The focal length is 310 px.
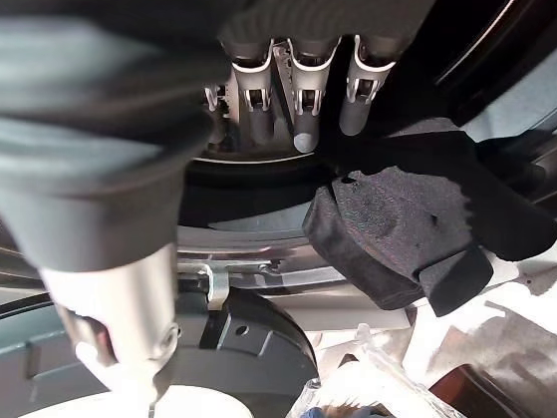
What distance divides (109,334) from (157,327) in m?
0.011

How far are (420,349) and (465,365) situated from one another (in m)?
0.076

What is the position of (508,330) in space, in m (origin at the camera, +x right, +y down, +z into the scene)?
(0.323, 0.172, 0.453)

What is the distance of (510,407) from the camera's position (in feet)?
1.386

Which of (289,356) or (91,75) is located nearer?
(91,75)

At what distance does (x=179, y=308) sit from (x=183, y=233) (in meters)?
0.065

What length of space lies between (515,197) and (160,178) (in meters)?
0.194

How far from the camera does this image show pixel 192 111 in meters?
0.060

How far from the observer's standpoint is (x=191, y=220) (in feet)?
0.722

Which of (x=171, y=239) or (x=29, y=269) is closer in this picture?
(x=171, y=239)

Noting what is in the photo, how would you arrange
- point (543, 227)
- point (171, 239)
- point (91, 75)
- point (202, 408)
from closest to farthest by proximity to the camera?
point (91, 75)
point (171, 239)
point (543, 227)
point (202, 408)

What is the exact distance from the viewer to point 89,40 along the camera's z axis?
0.042 metres

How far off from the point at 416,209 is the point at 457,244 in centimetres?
3.0

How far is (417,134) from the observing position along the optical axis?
19.7 cm

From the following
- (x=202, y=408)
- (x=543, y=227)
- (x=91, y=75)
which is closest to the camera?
(x=91, y=75)

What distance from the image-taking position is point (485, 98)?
0.678 ft

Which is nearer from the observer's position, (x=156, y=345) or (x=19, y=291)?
(x=156, y=345)

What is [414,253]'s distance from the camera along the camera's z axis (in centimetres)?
18.5

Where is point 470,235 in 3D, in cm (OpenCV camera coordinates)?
(10.8, 1.5, 18.3)

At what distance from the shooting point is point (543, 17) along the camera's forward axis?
180mm

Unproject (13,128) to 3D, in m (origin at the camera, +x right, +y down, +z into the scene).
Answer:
(-0.040, -0.012, 0.046)

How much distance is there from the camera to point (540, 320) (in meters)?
0.425

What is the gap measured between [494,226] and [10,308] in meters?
0.291
